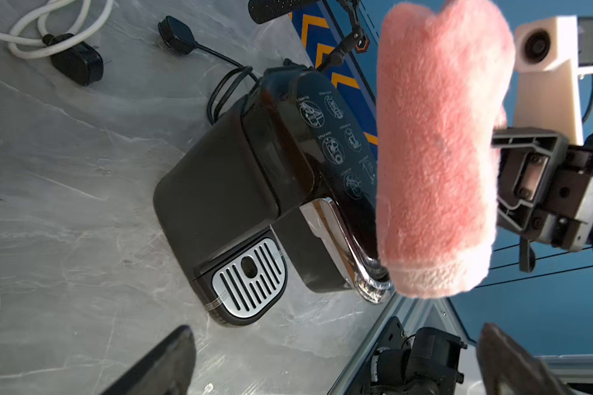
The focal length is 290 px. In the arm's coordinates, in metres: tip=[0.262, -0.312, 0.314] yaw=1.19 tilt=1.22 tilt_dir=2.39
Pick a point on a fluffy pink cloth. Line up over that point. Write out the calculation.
Fluffy pink cloth: at (447, 55)
Going straight down, the gripper lands at: (113, 369)
Offset right in the image ≈ 0.013 m
Offset up in the image ≈ 0.100 m
Image right, in the arm's axes = (cos(yaw), sin(yaw)) = (cos(1.19), sin(1.19)) = (0.372, 0.928)
Image up, in the arm's axes = (-sin(yaw), cos(yaw)) = (-0.928, 0.372)
Move = offset right × image right + offset up × image up = 0.013 × (0.372, 0.928) + 0.100 × (-0.928, 0.372) = (-0.088, 0.049) m
Target = tip + move = (0.262, -0.312) + (-0.088, 0.049) = (0.174, -0.263) m
Distance to move = √((-0.088)² + 0.049²) = 0.101 m
Already lined up (within 0.02 m)? 0.101 ≥ 0.02, so no
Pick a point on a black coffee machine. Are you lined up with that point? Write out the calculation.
Black coffee machine: at (274, 181)
Going straight down, the gripper lands at: (113, 369)
Offset right in the image ≈ 0.024 m
Offset up in the image ≈ 0.113 m
Image right, in the arm's axes = (cos(yaw), sin(yaw)) = (cos(1.19), sin(1.19)) = (0.372, 0.928)
Image up, in the arm's axes = (-sin(yaw), cos(yaw)) = (-0.928, 0.372)
Move = offset right × image right + offset up × image up = 0.024 × (0.372, 0.928) + 0.113 × (-0.928, 0.372) = (-0.096, 0.064) m
Target = tip + move = (0.262, -0.312) + (-0.096, 0.064) = (0.166, -0.248) m
Distance to move = √((-0.096)² + 0.064²) = 0.115 m
Lined up (within 0.02 m)? 0.115 ≥ 0.02, so no
